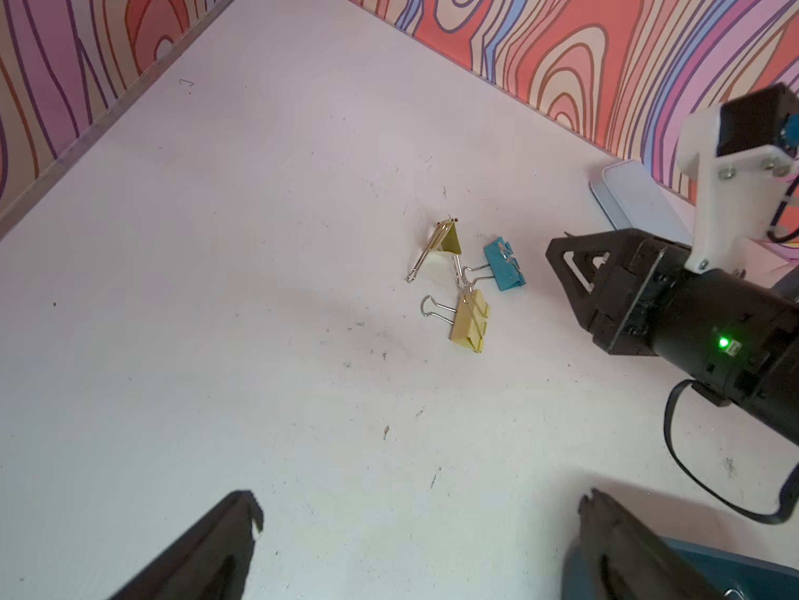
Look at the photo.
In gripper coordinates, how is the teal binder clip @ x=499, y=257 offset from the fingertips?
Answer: right 94 mm, down 38 mm, forward 314 mm
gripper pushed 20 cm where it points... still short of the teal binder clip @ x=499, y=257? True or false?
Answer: true
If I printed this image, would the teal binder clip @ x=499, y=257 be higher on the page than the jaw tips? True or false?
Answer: true
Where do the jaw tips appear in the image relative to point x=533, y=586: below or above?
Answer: above
